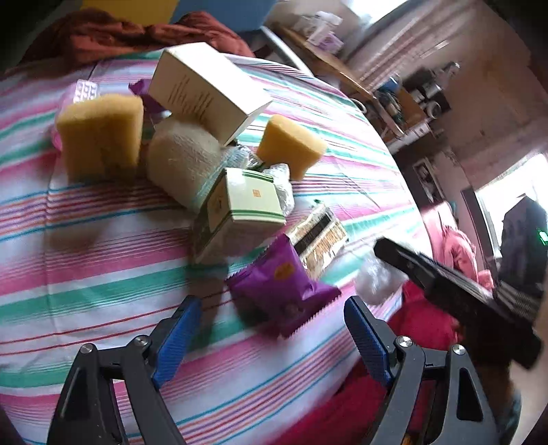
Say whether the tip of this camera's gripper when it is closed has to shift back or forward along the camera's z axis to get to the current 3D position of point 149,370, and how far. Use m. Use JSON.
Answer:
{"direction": "back", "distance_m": 0.077}

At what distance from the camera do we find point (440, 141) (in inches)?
69.58

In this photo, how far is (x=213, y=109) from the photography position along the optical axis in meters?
0.125

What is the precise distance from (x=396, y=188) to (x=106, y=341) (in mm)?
594

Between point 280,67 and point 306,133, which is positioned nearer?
point 306,133

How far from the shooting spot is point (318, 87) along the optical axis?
1.381 feet

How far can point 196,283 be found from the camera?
0.453ft

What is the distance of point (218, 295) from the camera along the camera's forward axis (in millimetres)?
144

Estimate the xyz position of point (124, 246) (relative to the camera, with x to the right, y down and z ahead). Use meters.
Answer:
(-0.101, 0.004, 0.117)

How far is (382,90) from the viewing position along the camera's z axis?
1219 mm

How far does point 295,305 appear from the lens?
0.135 metres

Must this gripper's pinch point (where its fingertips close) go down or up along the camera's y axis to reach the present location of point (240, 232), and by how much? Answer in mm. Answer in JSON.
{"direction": "up", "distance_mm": 38}

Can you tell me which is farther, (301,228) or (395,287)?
(301,228)

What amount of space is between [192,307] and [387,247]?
14.5 cm

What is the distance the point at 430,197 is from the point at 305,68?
7.579 ft

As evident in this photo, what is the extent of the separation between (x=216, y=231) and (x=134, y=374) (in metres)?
0.077

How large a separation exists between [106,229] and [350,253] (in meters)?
0.251

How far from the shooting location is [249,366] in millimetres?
136

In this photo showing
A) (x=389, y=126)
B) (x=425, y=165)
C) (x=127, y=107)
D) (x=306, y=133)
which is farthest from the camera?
(x=425, y=165)

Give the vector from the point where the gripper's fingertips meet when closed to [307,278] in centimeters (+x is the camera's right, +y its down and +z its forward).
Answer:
(2.3, -1.0, 0.3)

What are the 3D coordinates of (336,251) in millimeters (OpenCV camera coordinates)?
(65, 12, 206)

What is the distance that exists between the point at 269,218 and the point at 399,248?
11.0 cm

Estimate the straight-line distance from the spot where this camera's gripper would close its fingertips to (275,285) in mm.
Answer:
7

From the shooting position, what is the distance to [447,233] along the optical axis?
866 mm

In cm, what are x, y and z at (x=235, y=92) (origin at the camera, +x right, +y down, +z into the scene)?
(-2.7, -10.7, 12.4)

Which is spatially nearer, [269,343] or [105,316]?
[105,316]

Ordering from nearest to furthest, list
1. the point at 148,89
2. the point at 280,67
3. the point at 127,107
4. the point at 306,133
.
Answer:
the point at 127,107
the point at 148,89
the point at 306,133
the point at 280,67
